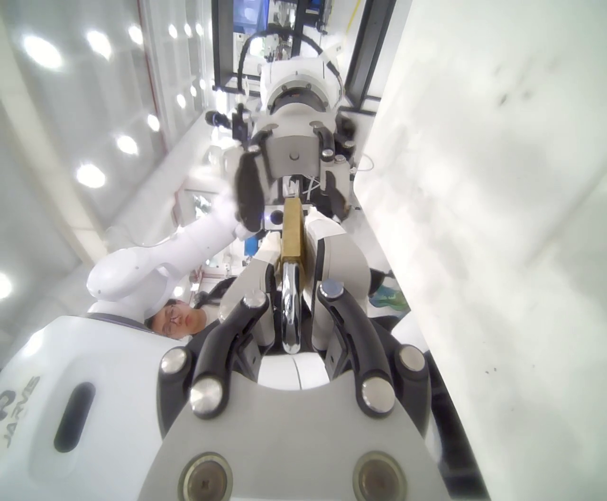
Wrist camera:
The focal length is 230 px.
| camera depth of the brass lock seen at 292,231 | 10.4 cm |
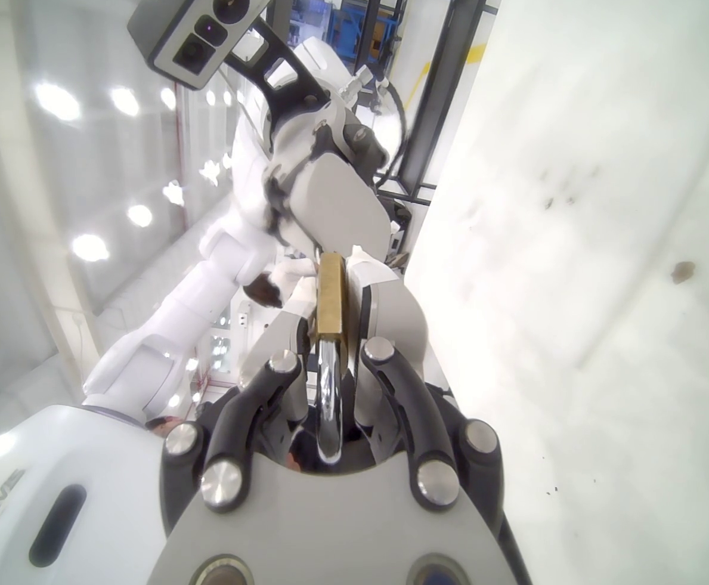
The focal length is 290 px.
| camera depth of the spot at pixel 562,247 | 25.2 cm |
